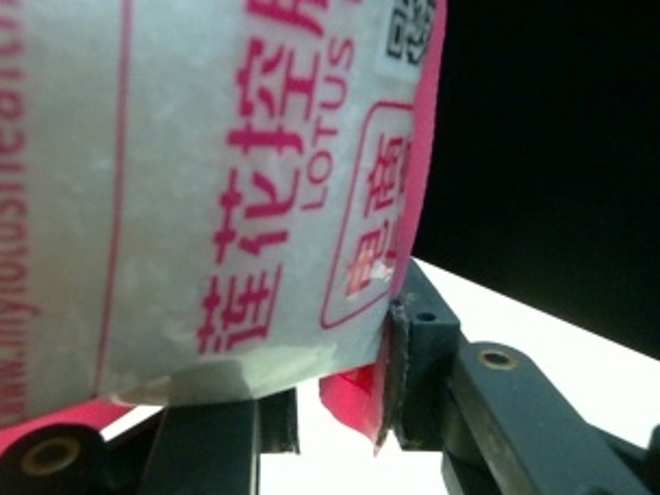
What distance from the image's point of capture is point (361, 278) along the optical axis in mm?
69

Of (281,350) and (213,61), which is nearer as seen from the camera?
(213,61)

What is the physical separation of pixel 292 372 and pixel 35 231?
0.132 feet

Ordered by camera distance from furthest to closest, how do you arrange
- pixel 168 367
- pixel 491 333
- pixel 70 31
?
pixel 491 333 > pixel 168 367 > pixel 70 31

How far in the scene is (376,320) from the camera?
0.08 m

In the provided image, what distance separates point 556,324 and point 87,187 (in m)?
0.34

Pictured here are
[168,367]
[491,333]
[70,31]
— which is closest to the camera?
[70,31]

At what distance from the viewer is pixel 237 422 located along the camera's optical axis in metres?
0.06

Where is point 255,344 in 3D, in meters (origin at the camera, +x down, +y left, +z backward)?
(0.013, 0.010, -0.062)

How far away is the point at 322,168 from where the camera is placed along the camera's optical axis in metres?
0.06

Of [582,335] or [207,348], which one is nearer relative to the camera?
[207,348]

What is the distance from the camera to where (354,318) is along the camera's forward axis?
0.237ft

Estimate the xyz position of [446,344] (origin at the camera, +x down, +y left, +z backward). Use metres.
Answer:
(0.016, -0.018, -0.077)

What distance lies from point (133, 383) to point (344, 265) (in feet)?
0.10

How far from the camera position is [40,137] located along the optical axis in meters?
0.04

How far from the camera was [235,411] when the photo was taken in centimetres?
6.1

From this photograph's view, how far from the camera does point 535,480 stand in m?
0.05

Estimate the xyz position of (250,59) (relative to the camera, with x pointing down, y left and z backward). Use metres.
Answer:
(-0.018, 0.008, -0.045)

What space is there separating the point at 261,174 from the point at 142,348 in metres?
0.03

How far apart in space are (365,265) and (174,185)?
0.103ft

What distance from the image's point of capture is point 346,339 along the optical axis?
2.89 inches

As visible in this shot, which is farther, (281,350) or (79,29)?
(281,350)
